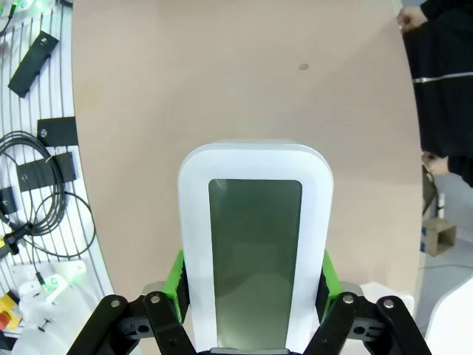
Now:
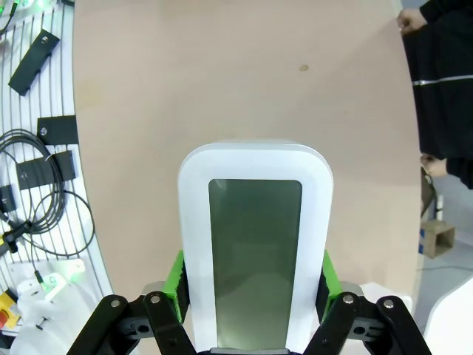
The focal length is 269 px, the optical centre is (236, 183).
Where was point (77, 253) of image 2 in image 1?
[79, 254]
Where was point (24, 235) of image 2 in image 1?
[25, 237]
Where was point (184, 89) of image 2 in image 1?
[183, 90]
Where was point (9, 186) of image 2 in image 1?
[9, 187]
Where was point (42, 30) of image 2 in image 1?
[41, 32]
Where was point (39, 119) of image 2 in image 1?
[39, 121]
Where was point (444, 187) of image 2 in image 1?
[445, 185]
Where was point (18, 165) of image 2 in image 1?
[18, 167]
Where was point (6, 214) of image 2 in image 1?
[7, 216]
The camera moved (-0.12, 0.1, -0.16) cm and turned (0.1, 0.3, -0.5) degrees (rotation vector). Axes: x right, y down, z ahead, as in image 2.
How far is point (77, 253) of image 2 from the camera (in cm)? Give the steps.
Same point in image 1: (79, 254)
Lens distortion: too large to triangulate
Depth by eye ~ 50.6 cm
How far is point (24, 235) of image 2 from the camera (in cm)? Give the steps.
Same point in image 1: (25, 237)
Lens distortion: too large to triangulate
Depth by eye ~ 47.3 cm
